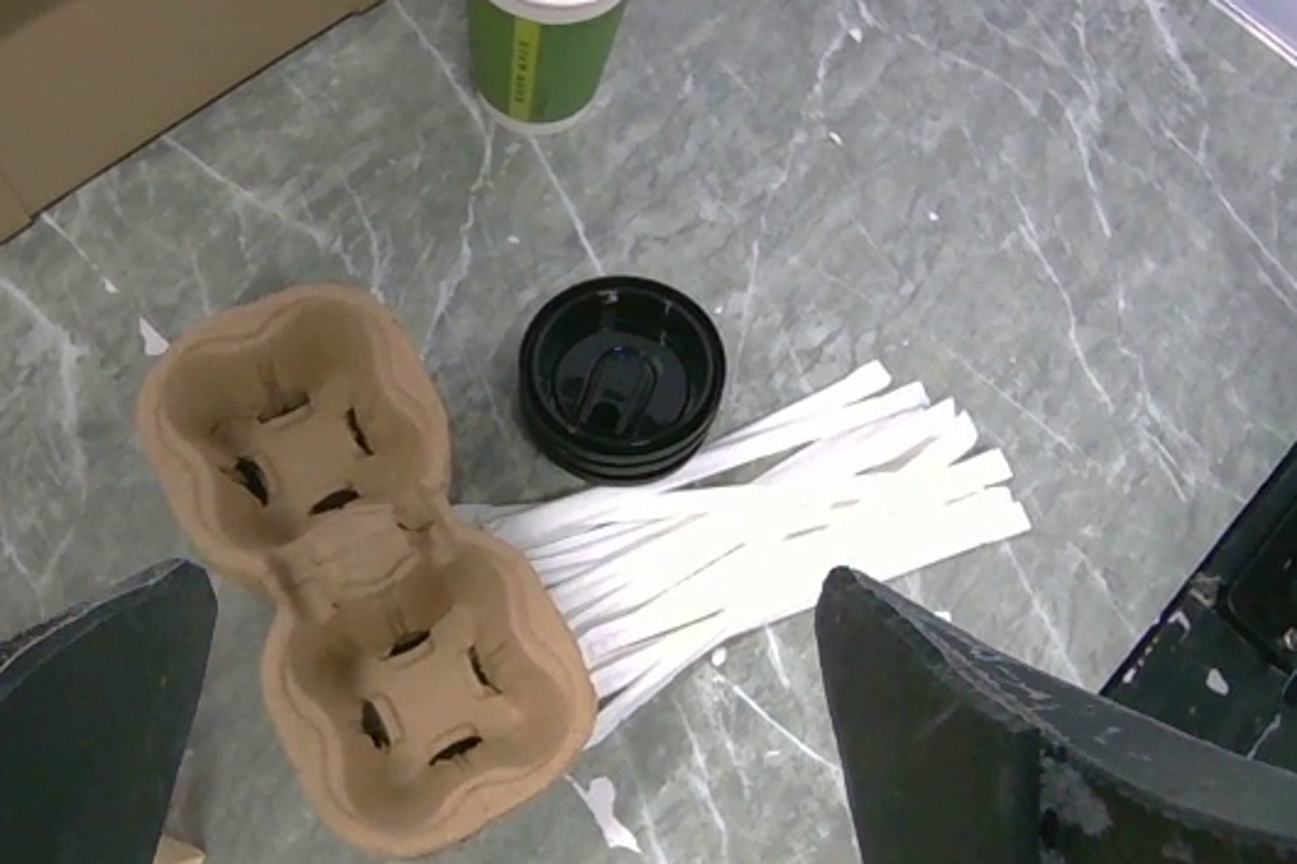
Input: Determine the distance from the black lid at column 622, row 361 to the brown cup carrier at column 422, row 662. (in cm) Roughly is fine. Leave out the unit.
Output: 16
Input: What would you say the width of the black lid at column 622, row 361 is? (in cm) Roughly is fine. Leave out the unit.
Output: 9
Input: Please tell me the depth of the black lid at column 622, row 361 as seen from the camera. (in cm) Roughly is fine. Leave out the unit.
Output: 48
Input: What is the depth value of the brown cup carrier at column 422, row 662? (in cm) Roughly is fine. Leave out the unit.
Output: 41
